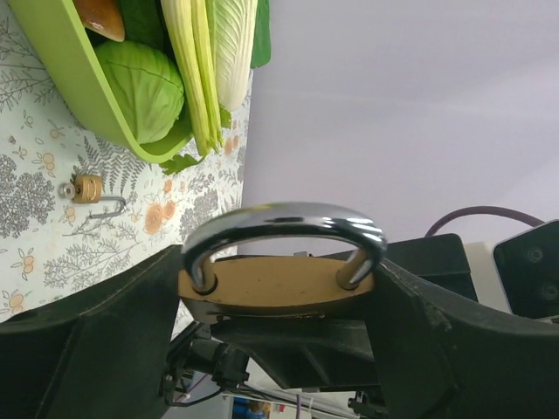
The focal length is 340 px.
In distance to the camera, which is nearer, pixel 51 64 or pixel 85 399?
pixel 85 399

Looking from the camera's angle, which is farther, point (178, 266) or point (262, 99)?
point (262, 99)

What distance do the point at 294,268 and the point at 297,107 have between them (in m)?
0.754

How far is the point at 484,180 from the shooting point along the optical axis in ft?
2.450

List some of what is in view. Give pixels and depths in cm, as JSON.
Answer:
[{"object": "brass padlock", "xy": [278, 284], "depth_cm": 11.7}, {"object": "shackle", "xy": [284, 216], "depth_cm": 7.7}]

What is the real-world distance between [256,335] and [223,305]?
0.019 m

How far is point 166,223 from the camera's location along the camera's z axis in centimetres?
53.3

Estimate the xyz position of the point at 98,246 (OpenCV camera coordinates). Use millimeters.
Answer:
(-203, 39, 396)

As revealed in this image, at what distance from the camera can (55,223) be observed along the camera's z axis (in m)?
0.334

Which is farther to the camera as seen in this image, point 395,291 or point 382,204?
point 382,204

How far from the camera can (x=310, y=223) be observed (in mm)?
77

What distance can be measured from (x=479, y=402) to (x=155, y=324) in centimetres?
9.1

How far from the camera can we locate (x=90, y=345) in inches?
2.87

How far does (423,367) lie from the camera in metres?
0.082

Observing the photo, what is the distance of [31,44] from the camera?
0.277 metres

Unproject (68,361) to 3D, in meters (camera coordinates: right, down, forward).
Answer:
(-0.039, 0.029, 0.065)

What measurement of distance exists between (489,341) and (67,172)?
377mm

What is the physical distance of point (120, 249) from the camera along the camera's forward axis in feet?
1.423
